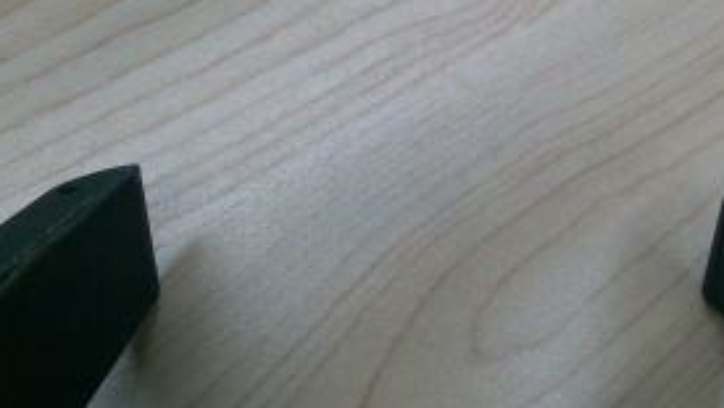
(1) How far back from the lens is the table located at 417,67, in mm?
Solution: 88
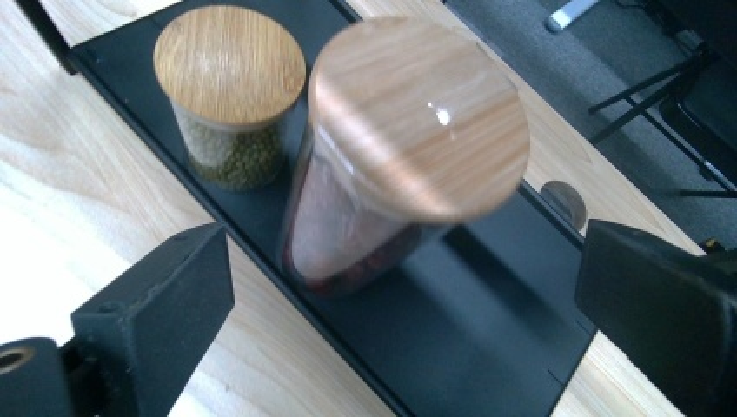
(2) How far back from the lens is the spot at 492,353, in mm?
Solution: 283
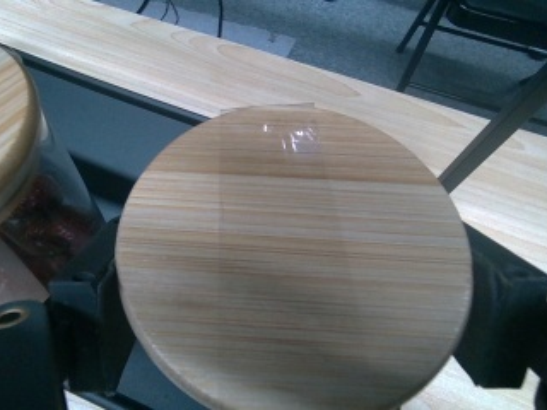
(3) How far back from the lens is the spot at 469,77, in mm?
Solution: 1587
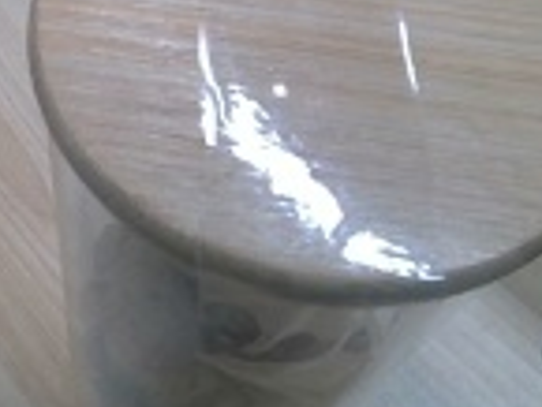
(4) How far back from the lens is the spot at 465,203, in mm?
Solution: 95
